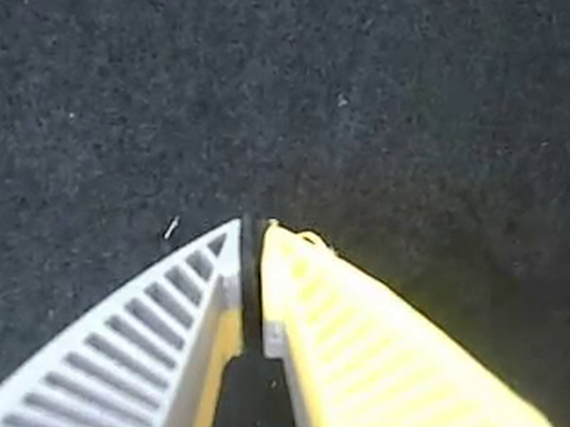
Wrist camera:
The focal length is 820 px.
Ranking point (391, 306) and point (154, 241) by depth, the farther comes out as point (154, 241).
Given point (93, 404) and point (270, 122), the farther one from the lens is point (270, 122).
Point (76, 395) and point (37, 207) sit about 64 millimeters from each other.
The camera sees point (76, 395) at a depth of 98 millimeters.
The real-world distance between point (66, 295) and point (391, 306) is approximately 66 millimeters.
Between point (270, 122) and point (93, 404), the distance is 78 millimeters.
The picture puts point (66, 295) at a depth of 153 millimeters.
